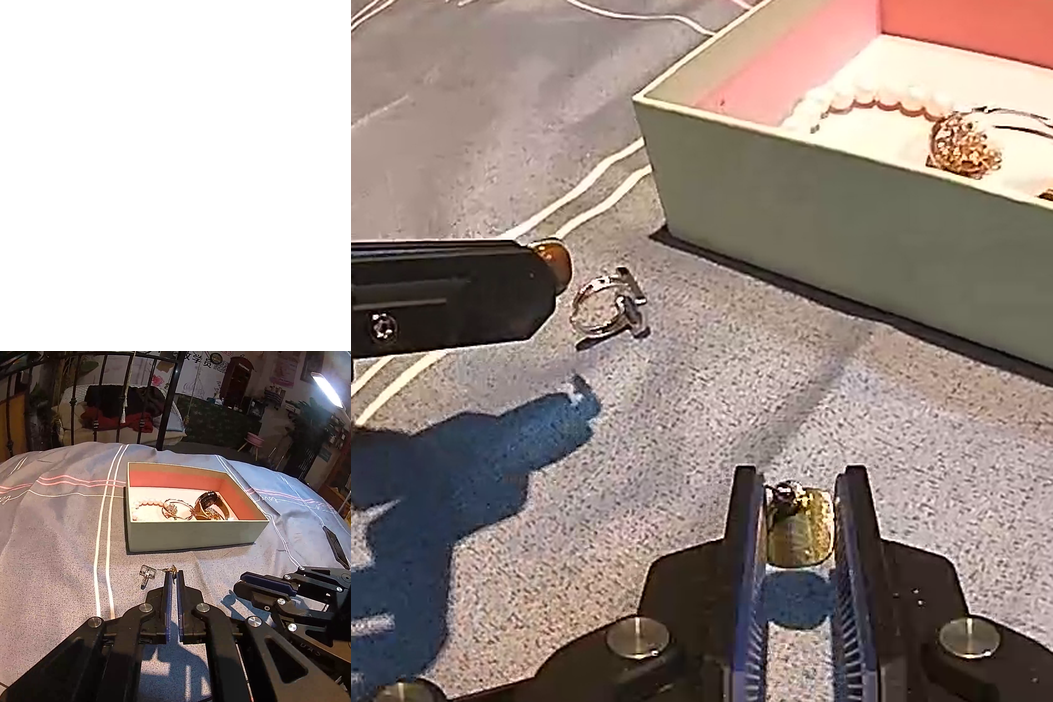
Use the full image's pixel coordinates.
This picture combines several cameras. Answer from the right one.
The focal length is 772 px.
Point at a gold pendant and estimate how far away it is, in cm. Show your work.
Location: (799, 531)
Edge pixels: (797, 484), (797, 568)
Span in the image = 568 - 484 = 84 px
Actual span ≈ 1.4 cm
Distance from the camera = focal length * actual span / span in the image = 772 * 1.4 / 84 = 12.9 cm
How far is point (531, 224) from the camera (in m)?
0.23
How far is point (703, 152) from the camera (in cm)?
19.6
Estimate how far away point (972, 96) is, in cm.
27.1
